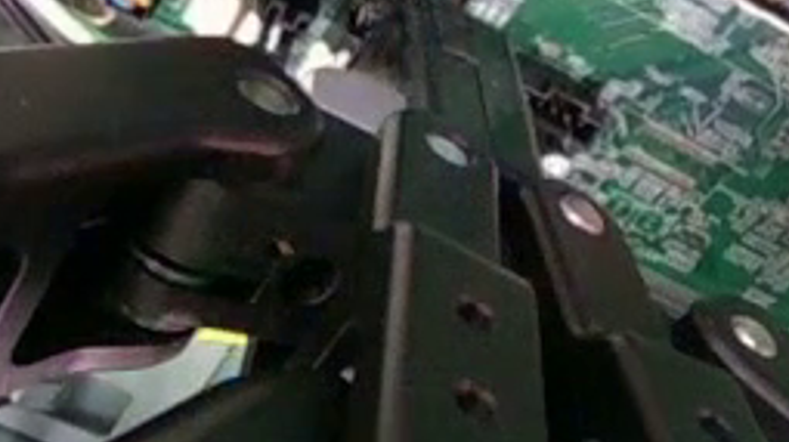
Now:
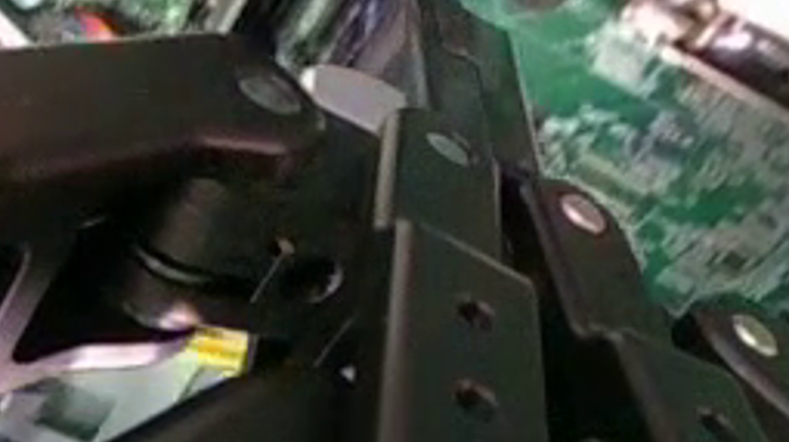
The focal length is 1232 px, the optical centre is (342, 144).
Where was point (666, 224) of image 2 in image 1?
[734, 196]
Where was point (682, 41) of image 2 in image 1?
out of view
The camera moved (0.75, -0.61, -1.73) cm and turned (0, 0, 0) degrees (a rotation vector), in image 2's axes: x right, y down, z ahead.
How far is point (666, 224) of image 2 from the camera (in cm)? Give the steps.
In image 1: (734, 196)
Lens distortion: small
Corrected for the turn = (734, 196) rotated by (0, 0, 0) degrees = (734, 196)
Shift in x = 734 - 666 = 68 px
Pixels from centre = 734 - 342 = 392 px
Depth = (focal length * move right - pixels from centre * move ahead) / shift = (1232 * 0.75 - 392 * (-1.73)) / 68 = (924 - (-678.16)) / 68 = 1602.16 / 68 = 23.6 cm
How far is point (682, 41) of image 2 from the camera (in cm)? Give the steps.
In image 1: out of view, so can't triangulate
Estimated depth ≈ 20.6 cm
